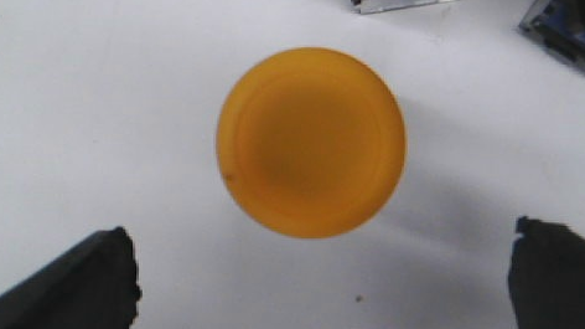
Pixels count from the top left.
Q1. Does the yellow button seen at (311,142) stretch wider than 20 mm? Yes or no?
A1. yes

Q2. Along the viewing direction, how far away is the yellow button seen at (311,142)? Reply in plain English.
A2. Maybe 120 mm.

